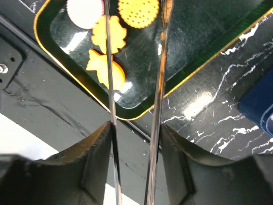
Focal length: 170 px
What forward advance puts the fingertips level with the lobed orange cookie at (x=105, y=66)?
A. 43.7 centimeters
B. 9.9 centimeters
C. 20.8 centimeters
-> B.
Would the tool's pointing direction hit within 1.8 centimeters of the lobed orange cookie at (x=105, y=66)?
A. No
B. Yes
-> A.
